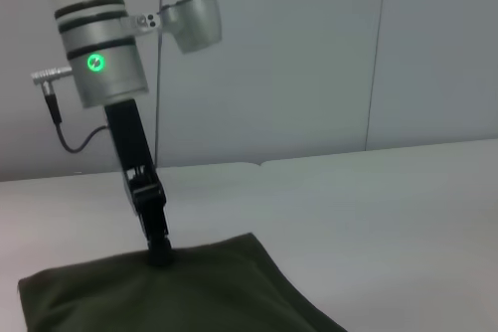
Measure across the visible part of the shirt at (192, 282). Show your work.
Physical size ≈ 24.5 cm
Endpoints: (19, 282), (289, 282)
Size in pixels = 289 − 19 = 270 px
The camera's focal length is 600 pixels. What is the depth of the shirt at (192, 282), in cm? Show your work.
Depth = focal length × physical size ÷ size in pixels = 600 × 24.5 ÷ 270 = 54.4 cm
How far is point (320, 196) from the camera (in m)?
0.830
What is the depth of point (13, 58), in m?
0.812
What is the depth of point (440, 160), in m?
1.044
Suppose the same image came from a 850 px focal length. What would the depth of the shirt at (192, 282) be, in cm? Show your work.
Depth = focal length × physical size ÷ size in pixels = 850 × 24.5 ÷ 270 = 77.1 cm
